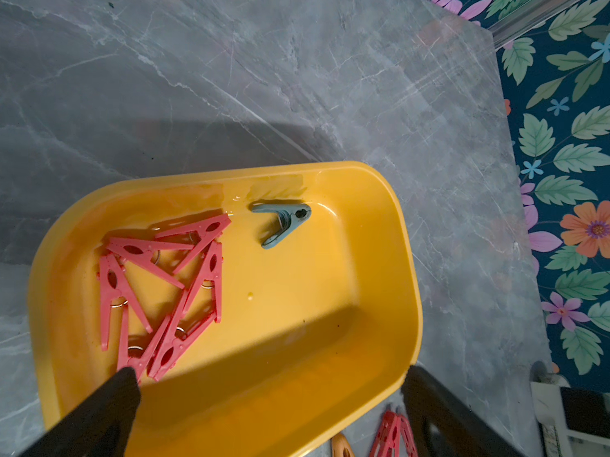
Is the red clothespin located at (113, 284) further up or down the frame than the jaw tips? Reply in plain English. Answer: The red clothespin located at (113, 284) is further up in the frame.
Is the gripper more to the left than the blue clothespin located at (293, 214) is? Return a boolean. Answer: True
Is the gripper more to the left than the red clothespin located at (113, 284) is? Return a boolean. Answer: False
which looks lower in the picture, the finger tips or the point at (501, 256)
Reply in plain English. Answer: The finger tips are lower in the picture.
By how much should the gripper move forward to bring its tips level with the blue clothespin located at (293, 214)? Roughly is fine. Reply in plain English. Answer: Around 15 cm forward.
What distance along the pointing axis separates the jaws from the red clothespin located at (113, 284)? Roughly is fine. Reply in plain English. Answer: Approx. 8 cm.
